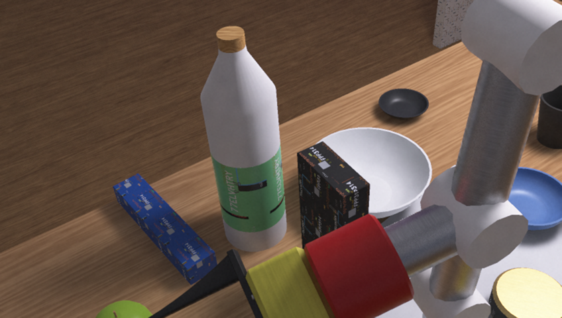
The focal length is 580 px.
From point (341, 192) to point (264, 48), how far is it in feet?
6.276

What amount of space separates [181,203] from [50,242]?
19.2 cm

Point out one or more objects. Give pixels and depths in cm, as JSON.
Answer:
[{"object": "box", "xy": [166, 228], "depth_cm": 79.4}, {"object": "bottle", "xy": [244, 145], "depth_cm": 67.3}, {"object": "bowl", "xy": [403, 103], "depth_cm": 102.4}]

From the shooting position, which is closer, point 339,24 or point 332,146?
point 332,146

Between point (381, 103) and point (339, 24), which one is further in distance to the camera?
point (339, 24)

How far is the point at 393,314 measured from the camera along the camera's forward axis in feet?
2.328

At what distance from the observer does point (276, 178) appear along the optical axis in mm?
734

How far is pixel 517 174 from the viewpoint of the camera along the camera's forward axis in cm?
84.7

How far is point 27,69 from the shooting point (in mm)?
2443

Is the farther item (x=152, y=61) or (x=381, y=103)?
(x=152, y=61)

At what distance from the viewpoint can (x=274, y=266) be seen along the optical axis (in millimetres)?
454

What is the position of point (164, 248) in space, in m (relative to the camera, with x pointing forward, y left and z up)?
(0.788, 0.158, -0.121)

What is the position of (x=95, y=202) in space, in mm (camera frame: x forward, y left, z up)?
(1819, 579, -135)

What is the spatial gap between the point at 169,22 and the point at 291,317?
241.4 cm

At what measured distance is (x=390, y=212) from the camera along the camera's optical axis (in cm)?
77.0

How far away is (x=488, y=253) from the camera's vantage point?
44.6 cm

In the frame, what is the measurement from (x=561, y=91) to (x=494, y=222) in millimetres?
588

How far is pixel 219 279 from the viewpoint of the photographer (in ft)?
1.522
